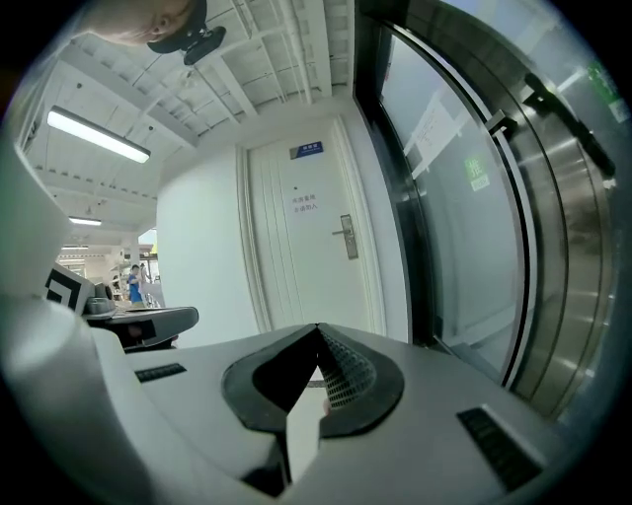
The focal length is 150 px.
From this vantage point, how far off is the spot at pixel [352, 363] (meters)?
0.066 m.

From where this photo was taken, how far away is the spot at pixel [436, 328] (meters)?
0.787 m.

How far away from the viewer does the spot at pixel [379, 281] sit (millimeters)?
1000 mm.

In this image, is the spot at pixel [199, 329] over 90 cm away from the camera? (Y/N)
Y.

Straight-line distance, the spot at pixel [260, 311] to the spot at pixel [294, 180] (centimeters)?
111.9 cm.

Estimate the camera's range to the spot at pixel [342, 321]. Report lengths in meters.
1.086 m.

